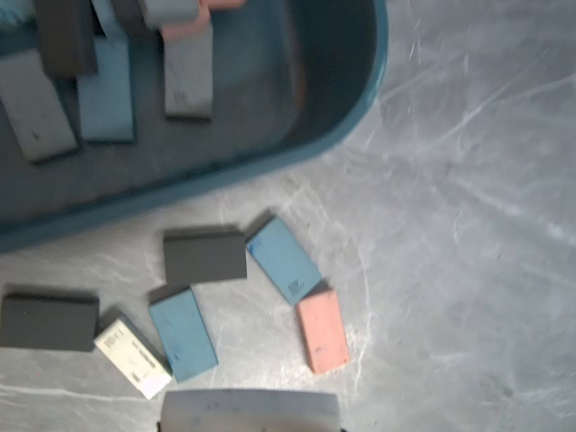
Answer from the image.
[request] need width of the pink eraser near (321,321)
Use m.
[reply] Roughly 0.025 meters.
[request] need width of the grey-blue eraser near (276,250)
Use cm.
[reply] Roughly 2.5 centimeters.
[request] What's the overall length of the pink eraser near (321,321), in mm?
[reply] Roughly 45 millimeters.
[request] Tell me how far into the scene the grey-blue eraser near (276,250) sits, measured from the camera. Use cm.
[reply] Roughly 19.7 centimeters.
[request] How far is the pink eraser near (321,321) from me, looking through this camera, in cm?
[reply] Roughly 20.7 centimeters.
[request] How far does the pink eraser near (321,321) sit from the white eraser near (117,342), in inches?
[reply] Roughly 4.5 inches.
